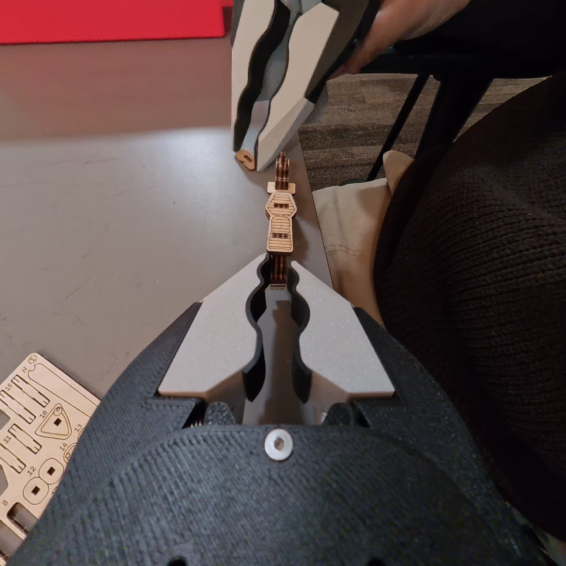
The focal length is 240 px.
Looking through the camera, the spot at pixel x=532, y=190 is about 16.0cm away.
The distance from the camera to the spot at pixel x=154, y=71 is 24.2cm.
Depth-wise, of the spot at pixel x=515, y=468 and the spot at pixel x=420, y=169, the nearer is the spot at pixel x=515, y=468.
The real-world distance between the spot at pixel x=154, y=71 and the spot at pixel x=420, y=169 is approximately 29.3cm.
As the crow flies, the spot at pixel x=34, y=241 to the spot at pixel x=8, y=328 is 6.4cm.
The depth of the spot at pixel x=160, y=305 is 16.2cm.
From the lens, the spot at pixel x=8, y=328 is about 15.2cm away.
